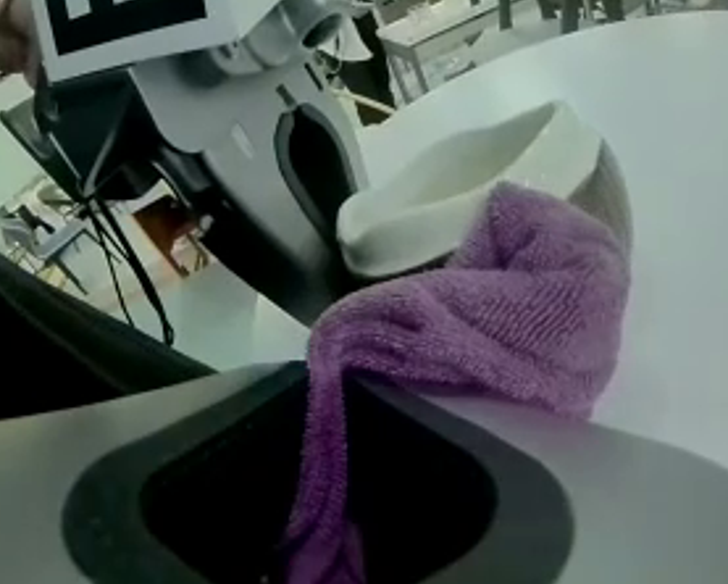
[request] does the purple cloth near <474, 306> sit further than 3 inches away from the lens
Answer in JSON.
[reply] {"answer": true}
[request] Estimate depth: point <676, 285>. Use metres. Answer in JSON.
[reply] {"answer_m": 0.16}
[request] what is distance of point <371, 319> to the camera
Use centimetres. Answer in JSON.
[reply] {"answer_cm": 11}
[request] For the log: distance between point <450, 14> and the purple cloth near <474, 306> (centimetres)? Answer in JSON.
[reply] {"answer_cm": 164}
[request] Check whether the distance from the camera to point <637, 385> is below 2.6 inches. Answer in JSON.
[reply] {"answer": false}
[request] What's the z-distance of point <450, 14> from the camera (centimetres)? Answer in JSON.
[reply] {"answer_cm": 130}
